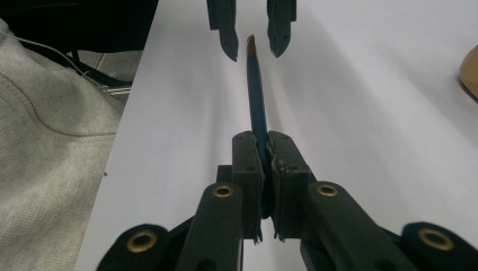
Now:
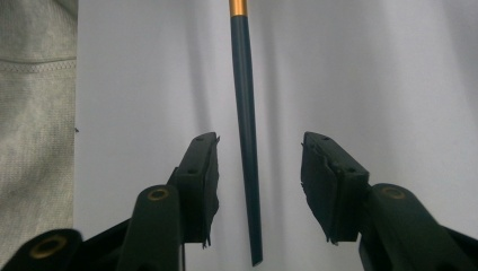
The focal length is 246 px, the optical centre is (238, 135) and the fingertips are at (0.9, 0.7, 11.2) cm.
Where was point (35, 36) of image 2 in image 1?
[86, 119]
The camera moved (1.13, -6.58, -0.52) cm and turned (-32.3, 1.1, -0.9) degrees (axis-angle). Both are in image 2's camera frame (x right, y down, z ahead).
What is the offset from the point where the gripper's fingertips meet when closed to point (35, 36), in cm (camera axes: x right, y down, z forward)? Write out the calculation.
In image 1: (86, 119)
Lens distortion: small
With the camera's turn undone = (86, 119) rotated by (32.3, -1.1, 0.9) degrees = (43, -49)
Disparity in y = -49 - 36 = -85 px
Pixels from centre = -49 - 135 = -184 px
Depth = (focal length × move down - pixels from centre × move ahead) / disparity = (246 × (-6.58) - (-184) × (-0.52)) / (-85) = (-1618.68 - 95.68) / (-85) = -1714.36 / (-85) = 20.2 cm
Right of the camera ≈ -16.9 cm
Down from the camera ≈ -8.2 cm
Offset = (right, down, depth) - fingertips = (-16.9, -8.2, 20.2) - (0.9, 0.7, 11.2) = (-17.8, -8.9, 9.0) cm
If I closed now, would that point be between the fingertips? no
